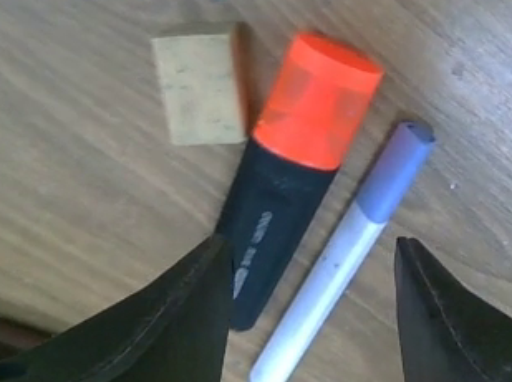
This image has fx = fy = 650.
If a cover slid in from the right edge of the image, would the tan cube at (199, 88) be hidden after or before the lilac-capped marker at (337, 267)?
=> after
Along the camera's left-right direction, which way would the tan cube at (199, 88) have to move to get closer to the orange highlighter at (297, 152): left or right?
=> right
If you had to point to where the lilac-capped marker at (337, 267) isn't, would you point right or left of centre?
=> left
